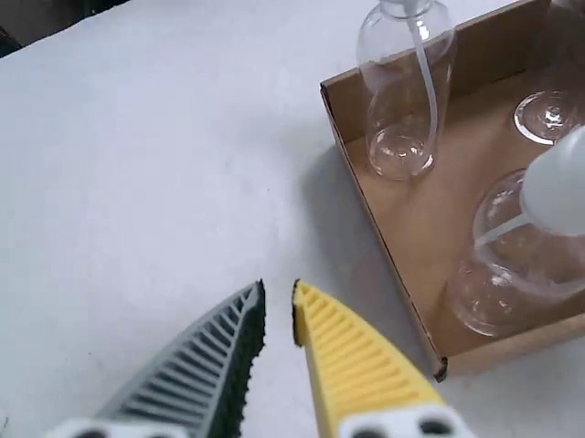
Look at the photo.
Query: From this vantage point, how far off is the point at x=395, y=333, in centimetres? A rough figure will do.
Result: about 21 centimetres
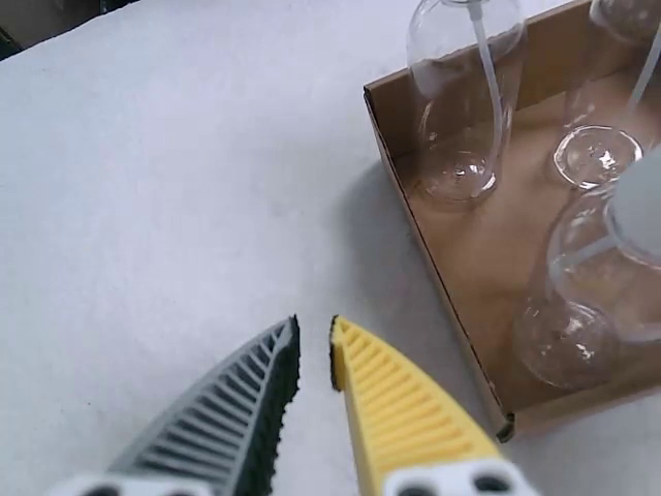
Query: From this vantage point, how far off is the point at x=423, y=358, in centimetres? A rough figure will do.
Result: about 20 centimetres
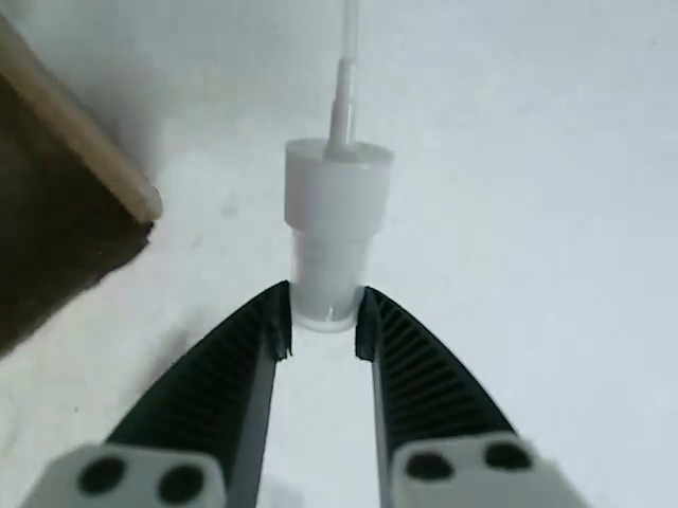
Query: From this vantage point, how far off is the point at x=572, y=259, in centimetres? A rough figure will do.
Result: about 26 centimetres
